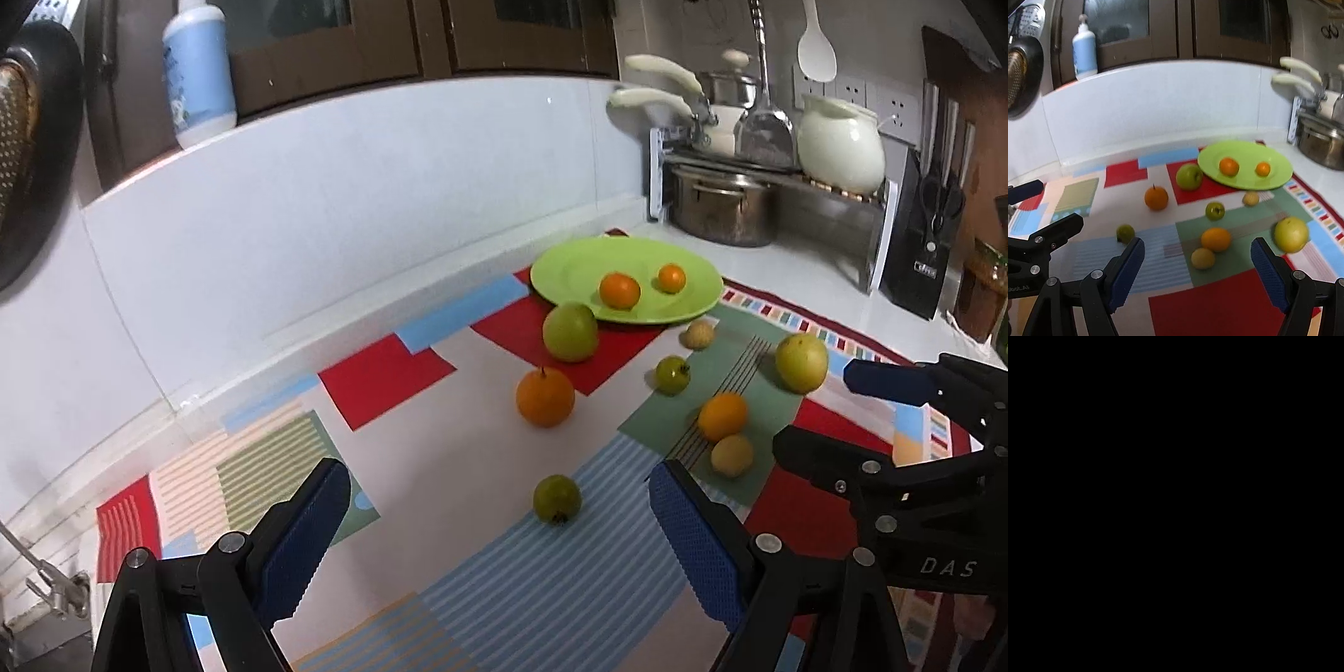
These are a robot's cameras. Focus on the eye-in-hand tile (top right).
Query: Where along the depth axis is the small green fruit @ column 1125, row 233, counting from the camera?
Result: 0.220 m
